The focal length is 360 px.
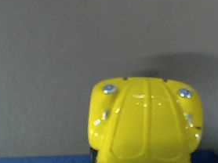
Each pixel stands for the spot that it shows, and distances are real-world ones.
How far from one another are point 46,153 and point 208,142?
0.087 m

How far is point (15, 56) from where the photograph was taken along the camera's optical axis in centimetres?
19.1

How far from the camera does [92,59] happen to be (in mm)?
189

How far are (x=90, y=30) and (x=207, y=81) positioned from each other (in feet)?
0.216

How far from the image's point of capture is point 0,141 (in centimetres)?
19.6

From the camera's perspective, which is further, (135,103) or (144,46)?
(144,46)

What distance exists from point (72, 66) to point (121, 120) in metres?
0.057

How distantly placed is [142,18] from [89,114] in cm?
6.2

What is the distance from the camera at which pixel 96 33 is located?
0.188m

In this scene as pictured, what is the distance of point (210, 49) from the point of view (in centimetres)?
18.5

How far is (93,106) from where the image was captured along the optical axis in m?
0.152

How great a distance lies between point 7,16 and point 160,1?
7.9 cm

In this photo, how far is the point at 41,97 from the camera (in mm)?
193

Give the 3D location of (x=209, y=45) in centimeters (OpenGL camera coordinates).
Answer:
(5.1, 1.9, -18.4)

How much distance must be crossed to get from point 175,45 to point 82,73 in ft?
0.165

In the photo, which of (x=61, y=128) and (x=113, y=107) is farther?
(x=61, y=128)

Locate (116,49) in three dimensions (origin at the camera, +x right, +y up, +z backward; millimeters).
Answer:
(4, 16, -188)

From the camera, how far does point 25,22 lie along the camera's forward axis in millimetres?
189

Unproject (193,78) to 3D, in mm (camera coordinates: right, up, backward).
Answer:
(44, 2, -187)

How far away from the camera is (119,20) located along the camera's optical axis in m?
0.186
